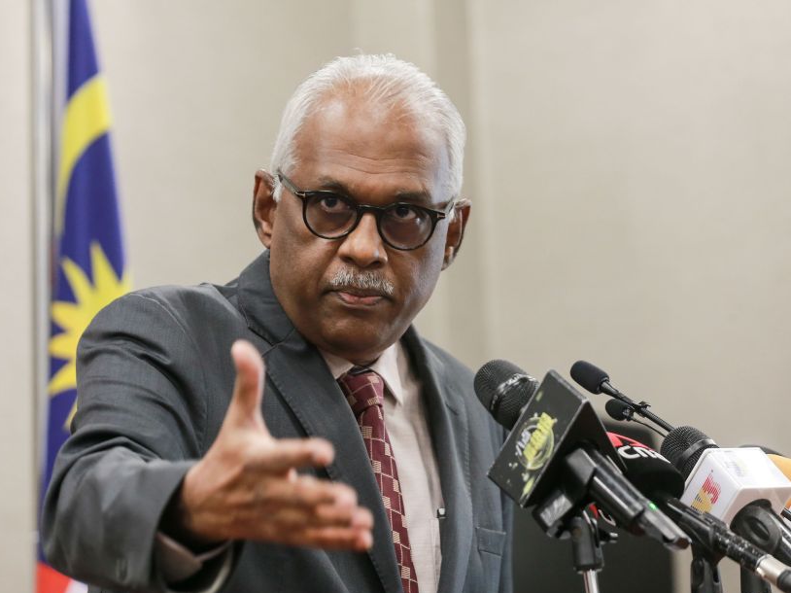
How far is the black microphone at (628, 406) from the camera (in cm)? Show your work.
Edge pixels: (572, 364), (667, 435)
Physical size across the line of sight ≈ 8.5 cm
Size in the image = √((667 - 572)² + (435 - 364)²) = 119 px
Focal length ≈ 4140 px
Depth = focal length · physical size / size in the image = 4140 · 8.5 / 119 = 295.7 cm
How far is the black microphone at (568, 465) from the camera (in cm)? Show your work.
Edge pixels: (481, 367), (689, 543)
Physical size across the line of sight ≈ 18.7 cm
Size in the image = √((689 - 481)² + (543 - 367)²) = 272 px
Depth = focal length · physical size / size in the image = 4140 · 18.7 / 272 = 284.6 cm
